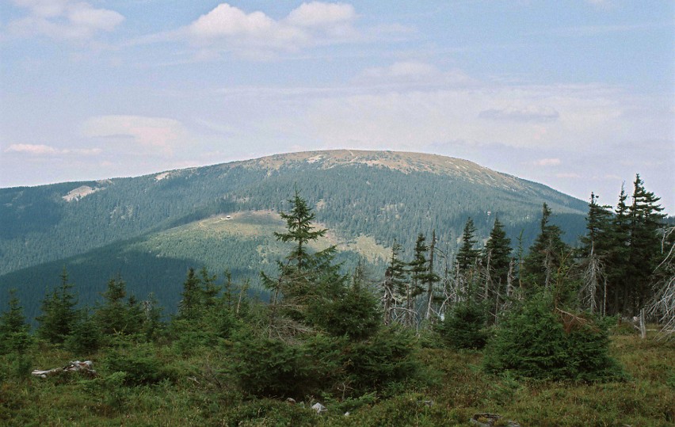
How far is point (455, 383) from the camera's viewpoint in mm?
14164

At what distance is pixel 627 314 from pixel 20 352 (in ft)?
150

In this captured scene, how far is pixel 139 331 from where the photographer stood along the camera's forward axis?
2669 centimetres

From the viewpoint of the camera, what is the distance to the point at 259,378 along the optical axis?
1155 cm

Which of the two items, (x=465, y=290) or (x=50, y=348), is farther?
(x=465, y=290)

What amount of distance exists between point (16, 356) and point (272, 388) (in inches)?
478

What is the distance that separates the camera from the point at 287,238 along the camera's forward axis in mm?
21156

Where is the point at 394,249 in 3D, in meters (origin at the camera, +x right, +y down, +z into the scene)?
(5.05, 3.14, 37.97)

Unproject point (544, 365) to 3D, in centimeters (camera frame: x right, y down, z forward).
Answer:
(677, 497, 1410)

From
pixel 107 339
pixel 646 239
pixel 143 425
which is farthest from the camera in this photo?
pixel 646 239

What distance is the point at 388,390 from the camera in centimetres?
1233

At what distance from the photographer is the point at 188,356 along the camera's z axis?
2067cm

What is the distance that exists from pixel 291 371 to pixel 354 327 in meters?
2.38

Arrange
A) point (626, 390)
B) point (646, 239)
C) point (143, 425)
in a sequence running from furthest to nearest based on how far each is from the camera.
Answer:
point (646, 239) > point (626, 390) > point (143, 425)

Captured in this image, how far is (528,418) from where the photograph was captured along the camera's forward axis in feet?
33.7

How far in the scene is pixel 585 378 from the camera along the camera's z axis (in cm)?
1366

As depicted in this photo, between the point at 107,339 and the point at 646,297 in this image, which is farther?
the point at 646,297

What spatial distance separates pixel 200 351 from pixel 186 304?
24622 millimetres

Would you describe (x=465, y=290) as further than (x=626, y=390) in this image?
Yes

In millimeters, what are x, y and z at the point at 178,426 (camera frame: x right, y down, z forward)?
(-3687, 4947, 10016)

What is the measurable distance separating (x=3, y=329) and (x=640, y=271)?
46761 millimetres

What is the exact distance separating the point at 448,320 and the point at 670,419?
44.0 ft

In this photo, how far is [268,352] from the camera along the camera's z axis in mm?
11375
